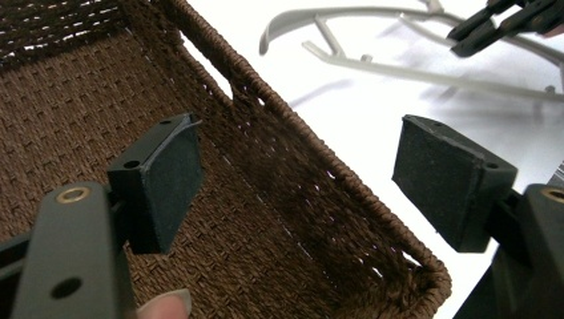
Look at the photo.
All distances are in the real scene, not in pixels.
Question: distance from point (289, 204) to point (205, 173)?
Answer: 8.6 centimetres

Question: What's farther from the viewpoint: point (47, 35) or point (430, 188)?
Answer: point (47, 35)

Question: How far apart are point (417, 225) and point (47, 35) in real space, point to point?
Answer: 40.3 centimetres

